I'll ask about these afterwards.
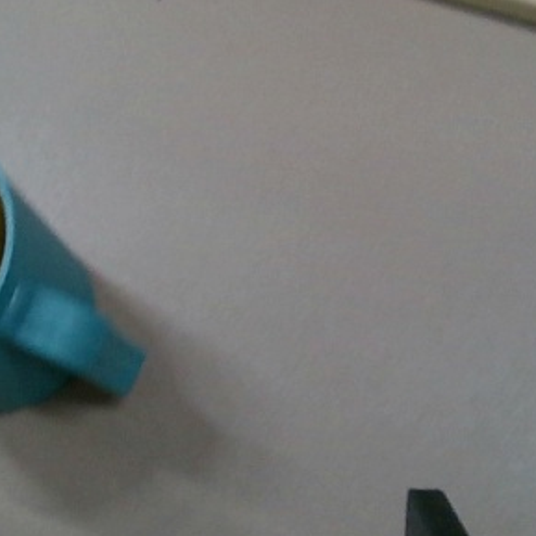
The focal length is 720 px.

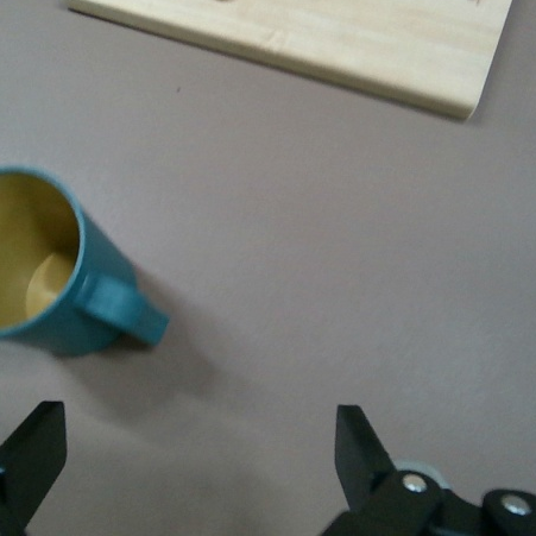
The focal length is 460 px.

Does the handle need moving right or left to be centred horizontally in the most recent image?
Right.
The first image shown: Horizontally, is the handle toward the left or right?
Left.
